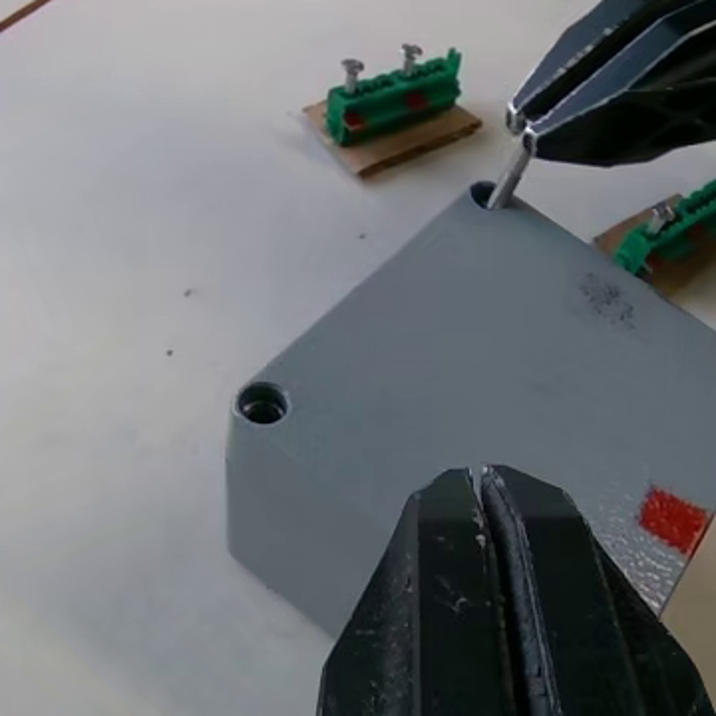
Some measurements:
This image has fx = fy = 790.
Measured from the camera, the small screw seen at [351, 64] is 22 cm away.
